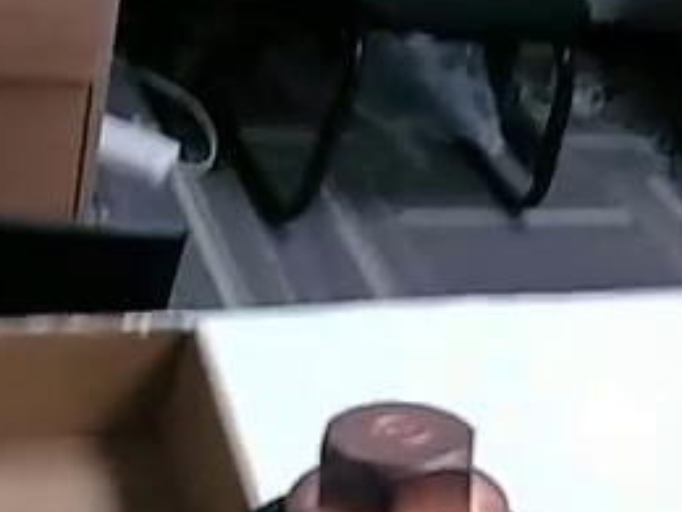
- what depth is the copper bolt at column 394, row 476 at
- About 4.6 inches.
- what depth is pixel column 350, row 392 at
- About 20.8 inches.
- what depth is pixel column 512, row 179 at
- About 111.1 inches.
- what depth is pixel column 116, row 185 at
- About 95.1 inches.
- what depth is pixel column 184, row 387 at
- About 18.0 inches.
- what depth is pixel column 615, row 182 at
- About 115.3 inches.
